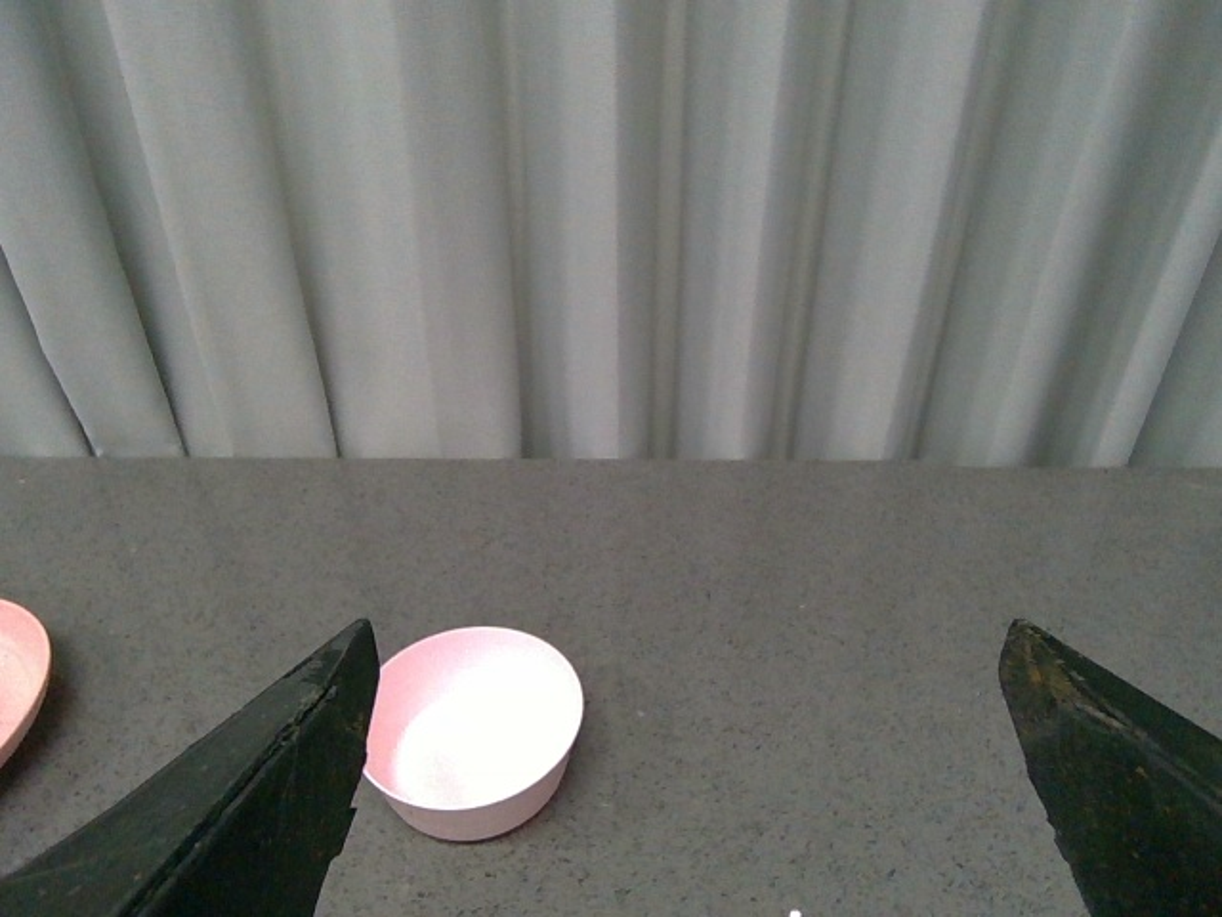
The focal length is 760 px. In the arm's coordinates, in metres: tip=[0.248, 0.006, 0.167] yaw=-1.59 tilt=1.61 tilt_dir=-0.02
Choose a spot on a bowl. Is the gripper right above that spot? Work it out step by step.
Bowl: at (478, 707)
Where the gripper would land: below the picture
Offset right in the picture ≈ -0.095 m
Offset up in the picture ≈ 0.259 m
Picture right, in the arm's axes = (cos(yaw), sin(yaw)) = (cos(-1.59), sin(-1.59)) = (-0.019, -1.000)
Picture up, in the arm's axes = (-sin(yaw), cos(yaw)) = (1.000, -0.019)
Move = offset right * picture right + offset up * picture up = -0.095 * (-0.019, -1.000) + 0.259 * (1.000, -0.019) = (0.261, 0.090) m
Goal = tip + move = (0.248, 0.006) + (0.261, 0.090) = (0.509, 0.096) m
Length of the move = sqrt(0.261^2 + 0.090^2) = 0.276 m
Lined up (within 0.02 m)? 0.276 >= 0.02, so no
